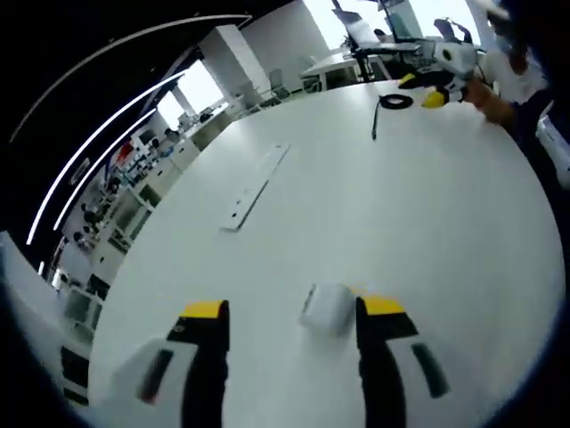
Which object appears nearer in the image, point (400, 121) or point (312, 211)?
point (312, 211)

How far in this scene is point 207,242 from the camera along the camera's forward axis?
342 mm

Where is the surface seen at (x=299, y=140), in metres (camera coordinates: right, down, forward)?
(0.029, -0.187, 0.458)

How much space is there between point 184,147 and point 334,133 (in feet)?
7.356

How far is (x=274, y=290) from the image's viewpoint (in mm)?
218

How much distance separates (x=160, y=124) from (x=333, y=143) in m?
7.718

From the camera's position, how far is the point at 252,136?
0.657 m

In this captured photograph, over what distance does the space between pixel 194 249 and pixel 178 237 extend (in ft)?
0.347

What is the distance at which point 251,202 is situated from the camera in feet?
1.173

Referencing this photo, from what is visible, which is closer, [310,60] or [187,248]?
[187,248]

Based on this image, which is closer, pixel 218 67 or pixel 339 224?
pixel 339 224

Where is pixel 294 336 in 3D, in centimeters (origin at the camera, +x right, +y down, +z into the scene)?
(0.6, 13.1, 16.9)

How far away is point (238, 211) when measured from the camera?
35.8 centimetres

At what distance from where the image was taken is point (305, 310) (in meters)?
0.152

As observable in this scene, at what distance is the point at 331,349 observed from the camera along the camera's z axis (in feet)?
0.472

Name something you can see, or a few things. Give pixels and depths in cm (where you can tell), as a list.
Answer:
- white table [428, 223]: 17.9 cm
- small white charger adapter [321, 308]: 14.4 cm
- cable [388, 102]
- long white strip [254, 188]: 39.0 cm

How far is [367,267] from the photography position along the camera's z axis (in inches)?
7.34

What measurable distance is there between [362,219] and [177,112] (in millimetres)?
7507
